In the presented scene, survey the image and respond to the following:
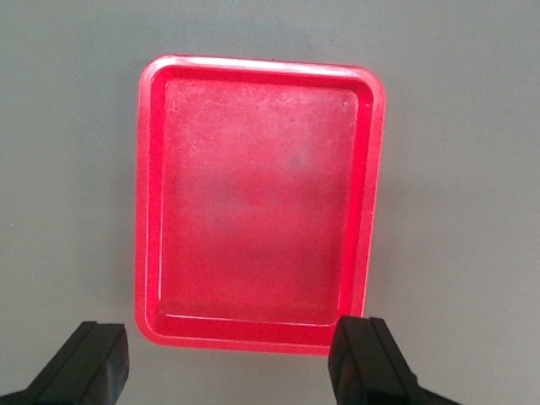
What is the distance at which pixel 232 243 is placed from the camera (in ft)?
1.82

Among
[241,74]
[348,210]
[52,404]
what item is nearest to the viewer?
[52,404]

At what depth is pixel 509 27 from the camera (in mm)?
505

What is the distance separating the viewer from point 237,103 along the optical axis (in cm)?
52.1

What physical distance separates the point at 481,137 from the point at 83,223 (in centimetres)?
47.3

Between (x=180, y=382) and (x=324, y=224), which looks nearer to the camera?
(x=324, y=224)

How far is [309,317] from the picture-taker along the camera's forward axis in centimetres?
57.5

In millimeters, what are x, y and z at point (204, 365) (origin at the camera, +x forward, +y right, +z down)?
(591, -82, 203)

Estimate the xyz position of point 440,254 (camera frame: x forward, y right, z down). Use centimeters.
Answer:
(56.0, 20.2, 6.1)

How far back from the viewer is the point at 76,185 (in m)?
0.54

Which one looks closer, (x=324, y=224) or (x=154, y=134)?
(x=154, y=134)

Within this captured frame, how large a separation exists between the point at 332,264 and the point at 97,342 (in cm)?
40.9

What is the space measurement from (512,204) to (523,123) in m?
0.09

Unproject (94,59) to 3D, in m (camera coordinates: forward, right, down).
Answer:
(0.513, -0.197, -0.160)

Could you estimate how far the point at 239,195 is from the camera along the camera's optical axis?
0.54 meters

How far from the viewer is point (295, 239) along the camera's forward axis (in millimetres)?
554

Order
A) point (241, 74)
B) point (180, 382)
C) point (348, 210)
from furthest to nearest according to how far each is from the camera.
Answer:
point (180, 382), point (348, 210), point (241, 74)

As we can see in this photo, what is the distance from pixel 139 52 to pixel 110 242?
0.22 meters

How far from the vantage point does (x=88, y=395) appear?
145 mm

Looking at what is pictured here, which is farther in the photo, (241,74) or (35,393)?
(241,74)

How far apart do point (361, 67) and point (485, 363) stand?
0.39 m

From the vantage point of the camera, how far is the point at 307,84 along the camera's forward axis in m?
0.51

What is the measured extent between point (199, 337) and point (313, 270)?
0.15 m
